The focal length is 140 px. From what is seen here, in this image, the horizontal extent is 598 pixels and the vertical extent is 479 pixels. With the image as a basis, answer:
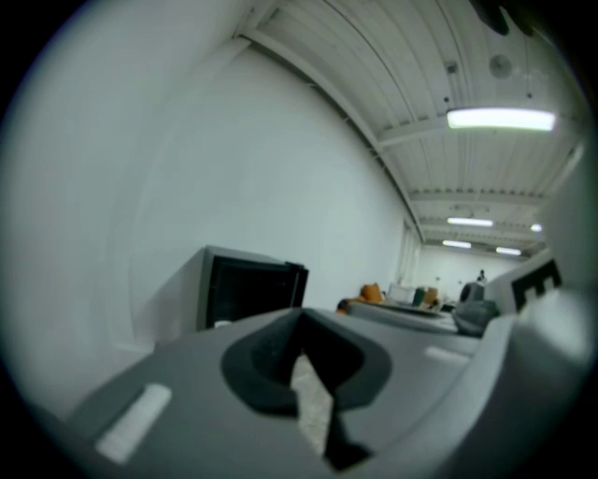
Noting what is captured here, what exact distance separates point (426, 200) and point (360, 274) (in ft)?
8.139

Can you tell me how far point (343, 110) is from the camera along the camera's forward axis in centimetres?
133.7

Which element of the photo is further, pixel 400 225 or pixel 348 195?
pixel 400 225

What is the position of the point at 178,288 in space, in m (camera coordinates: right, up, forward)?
(-0.653, -0.266, 0.597)

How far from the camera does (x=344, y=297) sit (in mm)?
1545

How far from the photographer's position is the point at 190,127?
53.4 cm

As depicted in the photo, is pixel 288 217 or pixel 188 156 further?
pixel 288 217

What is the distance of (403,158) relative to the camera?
186.3 centimetres

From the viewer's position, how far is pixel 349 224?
148.7cm

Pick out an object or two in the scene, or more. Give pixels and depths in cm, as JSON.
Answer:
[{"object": "fridge", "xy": [248, 291], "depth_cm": 75.4}]

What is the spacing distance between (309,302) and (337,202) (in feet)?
3.229

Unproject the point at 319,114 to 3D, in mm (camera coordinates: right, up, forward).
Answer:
(185, 1225, 1111)

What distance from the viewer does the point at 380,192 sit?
1.983m

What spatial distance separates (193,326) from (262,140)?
125.0cm

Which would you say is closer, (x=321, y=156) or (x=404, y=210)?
(x=321, y=156)

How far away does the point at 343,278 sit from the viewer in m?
1.497

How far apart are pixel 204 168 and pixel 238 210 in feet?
1.018

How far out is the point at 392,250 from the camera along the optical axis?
249.8 centimetres
